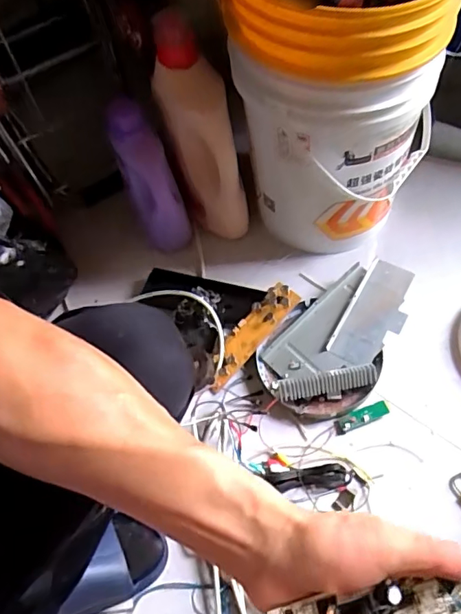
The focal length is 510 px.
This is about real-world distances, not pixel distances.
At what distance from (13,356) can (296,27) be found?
455mm

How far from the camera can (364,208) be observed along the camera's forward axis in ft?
2.776

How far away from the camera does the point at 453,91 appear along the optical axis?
3.459 ft

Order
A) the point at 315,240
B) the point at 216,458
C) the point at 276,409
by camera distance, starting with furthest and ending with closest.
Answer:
the point at 315,240, the point at 276,409, the point at 216,458

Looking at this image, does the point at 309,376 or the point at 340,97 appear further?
the point at 309,376

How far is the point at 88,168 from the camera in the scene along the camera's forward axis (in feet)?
3.413

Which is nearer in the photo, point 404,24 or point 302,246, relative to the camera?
point 404,24

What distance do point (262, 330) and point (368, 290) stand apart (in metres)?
0.193

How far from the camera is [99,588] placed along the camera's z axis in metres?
0.651

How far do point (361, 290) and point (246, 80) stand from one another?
37.7cm

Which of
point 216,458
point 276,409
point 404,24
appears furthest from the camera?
point 276,409

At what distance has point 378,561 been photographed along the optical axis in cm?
28.1

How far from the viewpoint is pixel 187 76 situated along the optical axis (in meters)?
0.761

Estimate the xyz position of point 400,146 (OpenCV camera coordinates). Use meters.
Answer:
(0.258, -0.244, 0.746)

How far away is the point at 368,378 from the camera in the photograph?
786mm

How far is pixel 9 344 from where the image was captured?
323 millimetres

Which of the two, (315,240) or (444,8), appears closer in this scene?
(444,8)

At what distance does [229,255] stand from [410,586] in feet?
2.786

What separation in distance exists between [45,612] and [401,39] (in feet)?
2.450

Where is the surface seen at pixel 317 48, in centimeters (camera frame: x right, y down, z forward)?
(10.1, -29.4, 57.0)

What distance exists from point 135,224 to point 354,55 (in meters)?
0.564

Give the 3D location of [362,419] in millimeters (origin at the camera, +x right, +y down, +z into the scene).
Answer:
(204, 174, 766)

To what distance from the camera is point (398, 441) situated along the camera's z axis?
2.470ft
